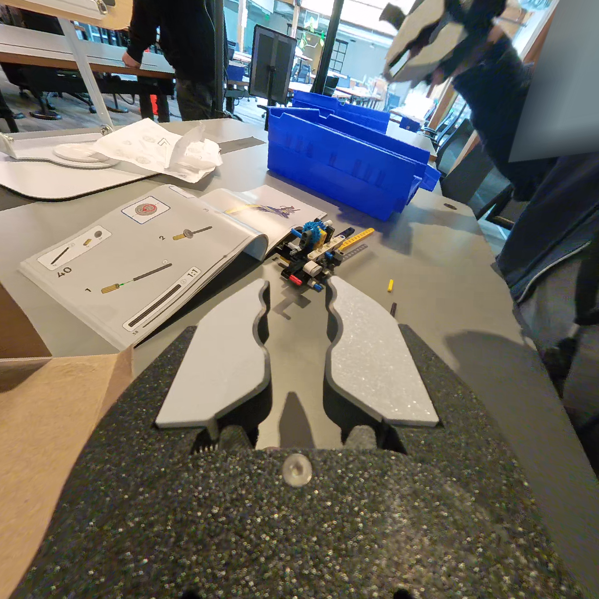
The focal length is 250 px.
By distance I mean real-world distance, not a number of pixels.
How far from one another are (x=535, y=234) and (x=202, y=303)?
1.486 ft

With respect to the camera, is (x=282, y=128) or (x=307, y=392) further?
(x=282, y=128)

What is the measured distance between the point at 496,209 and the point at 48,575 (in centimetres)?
109.6

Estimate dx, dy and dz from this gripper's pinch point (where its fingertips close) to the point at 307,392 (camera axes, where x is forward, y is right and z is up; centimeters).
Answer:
(4.1, 0.7, -7.9)

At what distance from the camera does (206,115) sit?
5.863ft

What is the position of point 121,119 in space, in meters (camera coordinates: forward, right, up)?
(3.038, -2.155, 2.174)

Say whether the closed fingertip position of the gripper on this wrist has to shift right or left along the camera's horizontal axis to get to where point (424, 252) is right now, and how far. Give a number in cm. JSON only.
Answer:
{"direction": "right", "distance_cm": 20.5}

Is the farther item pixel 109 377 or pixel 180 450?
pixel 109 377

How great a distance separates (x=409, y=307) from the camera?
0.292 meters

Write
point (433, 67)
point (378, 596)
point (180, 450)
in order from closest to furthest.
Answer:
point (378, 596) < point (180, 450) < point (433, 67)

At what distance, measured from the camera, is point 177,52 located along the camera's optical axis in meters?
1.497

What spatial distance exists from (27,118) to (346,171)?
368.5 cm

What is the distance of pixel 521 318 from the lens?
33.1cm

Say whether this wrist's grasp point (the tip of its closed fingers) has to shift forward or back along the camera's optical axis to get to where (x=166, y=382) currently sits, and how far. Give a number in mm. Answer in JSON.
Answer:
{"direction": "back", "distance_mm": 72}

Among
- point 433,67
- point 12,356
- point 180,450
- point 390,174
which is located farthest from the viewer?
point 390,174

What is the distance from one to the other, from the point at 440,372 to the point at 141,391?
0.086 meters

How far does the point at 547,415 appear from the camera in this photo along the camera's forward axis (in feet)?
0.735

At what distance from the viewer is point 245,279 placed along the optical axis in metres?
0.259

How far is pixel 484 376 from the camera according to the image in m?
0.241

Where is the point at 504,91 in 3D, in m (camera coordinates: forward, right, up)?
(0.385, 0.315, 0.319)

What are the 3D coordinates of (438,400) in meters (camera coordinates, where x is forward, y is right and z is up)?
(0.067, 0.037, -0.027)

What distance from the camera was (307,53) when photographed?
4.771m

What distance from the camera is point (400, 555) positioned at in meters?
0.040

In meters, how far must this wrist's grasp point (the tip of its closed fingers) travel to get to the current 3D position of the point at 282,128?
0.428

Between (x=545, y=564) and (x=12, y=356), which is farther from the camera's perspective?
(x=12, y=356)

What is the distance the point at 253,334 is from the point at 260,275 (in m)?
0.186

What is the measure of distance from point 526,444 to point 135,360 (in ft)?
0.990
